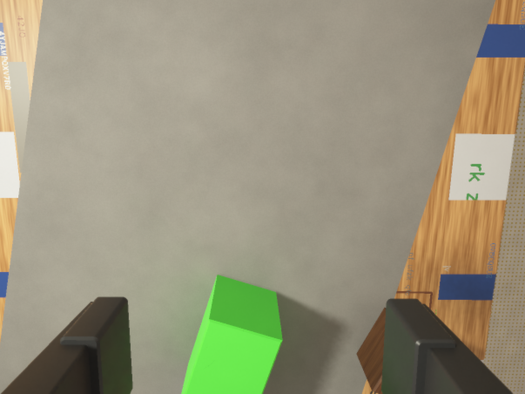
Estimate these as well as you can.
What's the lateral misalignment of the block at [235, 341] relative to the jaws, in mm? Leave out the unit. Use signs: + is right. -11
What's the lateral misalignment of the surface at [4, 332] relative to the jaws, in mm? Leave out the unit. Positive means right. -177
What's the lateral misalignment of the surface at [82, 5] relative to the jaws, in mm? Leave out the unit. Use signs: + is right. -104
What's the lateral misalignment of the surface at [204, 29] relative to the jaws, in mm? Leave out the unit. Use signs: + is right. -32
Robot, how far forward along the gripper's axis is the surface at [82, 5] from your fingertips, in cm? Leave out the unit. 16.0
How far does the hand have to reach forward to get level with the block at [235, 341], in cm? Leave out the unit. 11.0
